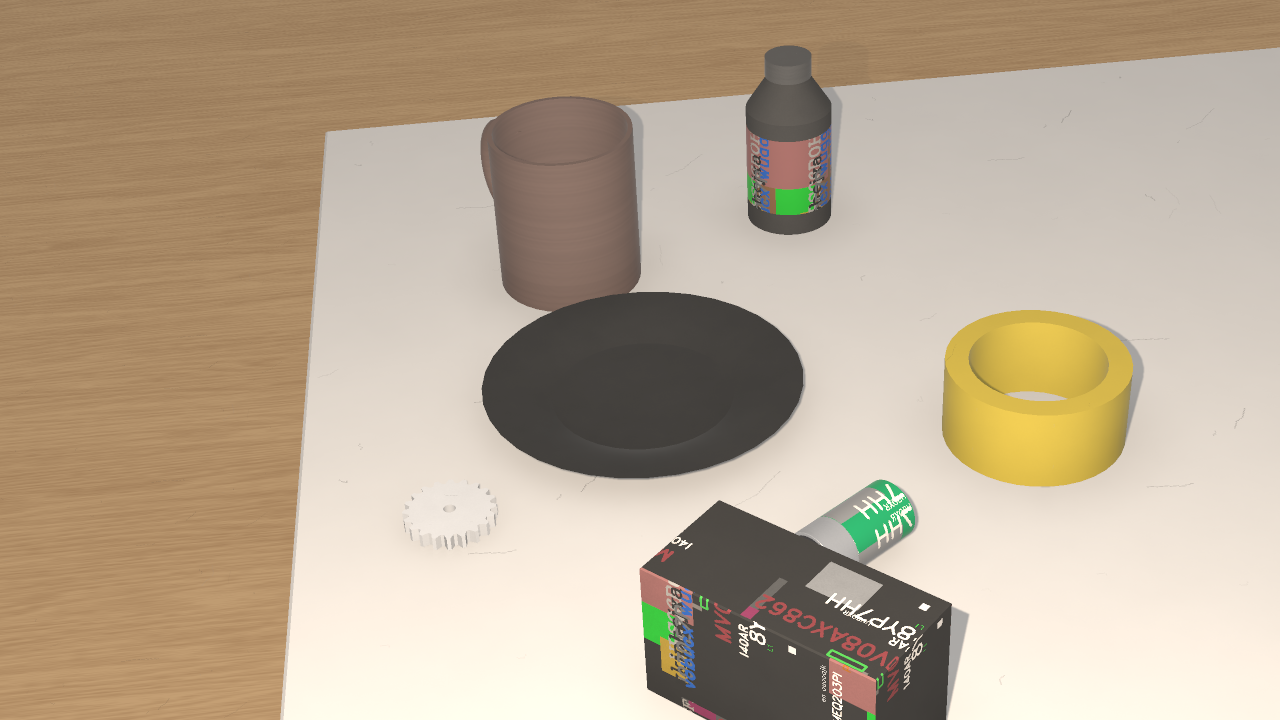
[request] Checking: how far is the surface at (110, 567) from my camera right now?
[reply] Maybe 2.336 m.
[request] Measure the battery at (864, 522) to the surface at (110, 567), straight line.
[reply] It's about 1.506 m.
[request] Report the depth value at the surface at (272, 437).
[reply] It's 2.530 m away.
